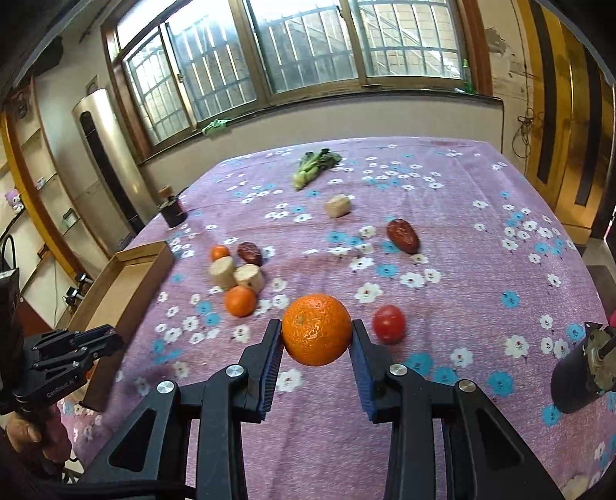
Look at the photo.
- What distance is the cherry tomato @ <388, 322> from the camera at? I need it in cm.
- 18 cm.
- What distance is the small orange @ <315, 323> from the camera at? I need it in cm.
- 10 cm.
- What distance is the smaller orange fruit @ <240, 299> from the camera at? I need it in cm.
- 24 cm.
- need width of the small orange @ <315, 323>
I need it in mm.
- 32 mm.
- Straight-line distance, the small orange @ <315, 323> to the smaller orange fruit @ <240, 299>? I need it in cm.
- 16 cm.
